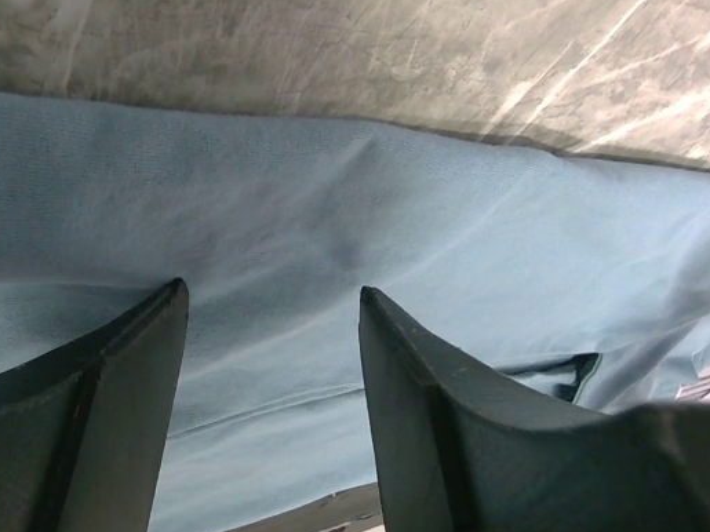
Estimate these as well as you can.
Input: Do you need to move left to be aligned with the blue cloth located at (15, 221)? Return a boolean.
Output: true
